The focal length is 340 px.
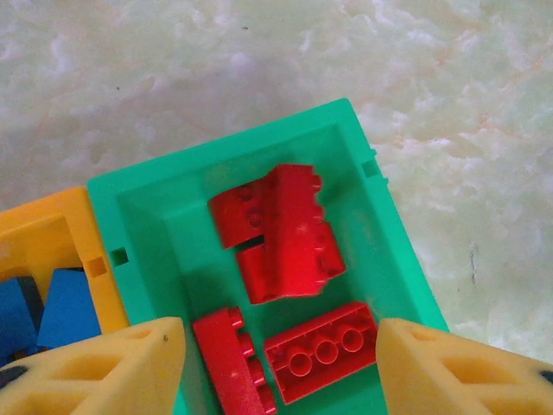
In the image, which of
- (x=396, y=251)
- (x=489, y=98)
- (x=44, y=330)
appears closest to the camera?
(x=396, y=251)

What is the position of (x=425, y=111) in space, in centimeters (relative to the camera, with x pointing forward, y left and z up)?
(24.3, -10.7, 6.8)

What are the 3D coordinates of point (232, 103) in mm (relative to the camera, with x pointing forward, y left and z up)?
(231, 30, 71)

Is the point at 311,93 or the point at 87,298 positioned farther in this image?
the point at 311,93

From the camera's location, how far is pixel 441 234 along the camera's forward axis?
230mm

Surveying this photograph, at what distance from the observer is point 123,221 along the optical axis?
0.452ft

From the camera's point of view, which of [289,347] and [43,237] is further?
[289,347]

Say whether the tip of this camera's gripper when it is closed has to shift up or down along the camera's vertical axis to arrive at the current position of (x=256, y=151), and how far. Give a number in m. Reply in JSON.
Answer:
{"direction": "up", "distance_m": 0.054}

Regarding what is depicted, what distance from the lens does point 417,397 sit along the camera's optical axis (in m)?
0.067

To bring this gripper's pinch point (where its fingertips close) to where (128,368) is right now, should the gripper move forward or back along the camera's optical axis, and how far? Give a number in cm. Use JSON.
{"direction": "back", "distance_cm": 3.2}

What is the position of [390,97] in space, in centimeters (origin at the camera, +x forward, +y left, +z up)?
(24.2, -8.2, 7.9)

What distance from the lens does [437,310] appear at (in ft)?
0.471

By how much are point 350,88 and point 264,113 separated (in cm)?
6.4

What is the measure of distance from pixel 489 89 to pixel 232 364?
0.848 feet

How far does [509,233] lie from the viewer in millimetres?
234

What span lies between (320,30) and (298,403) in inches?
9.87

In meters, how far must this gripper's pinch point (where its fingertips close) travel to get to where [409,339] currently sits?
0.035

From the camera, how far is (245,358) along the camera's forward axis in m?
0.178

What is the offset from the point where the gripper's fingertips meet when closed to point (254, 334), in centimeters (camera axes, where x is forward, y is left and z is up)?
(11.2, 1.5, -4.8)

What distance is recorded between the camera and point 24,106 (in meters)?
0.219

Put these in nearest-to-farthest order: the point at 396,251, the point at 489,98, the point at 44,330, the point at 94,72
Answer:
the point at 396,251 → the point at 44,330 → the point at 94,72 → the point at 489,98

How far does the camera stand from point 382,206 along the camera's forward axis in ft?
0.488

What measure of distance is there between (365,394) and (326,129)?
16.3 cm

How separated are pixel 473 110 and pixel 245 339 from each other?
22.3 centimetres

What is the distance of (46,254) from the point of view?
0.187 meters

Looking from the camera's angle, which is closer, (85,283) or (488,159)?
(85,283)

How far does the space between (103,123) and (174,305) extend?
135 millimetres
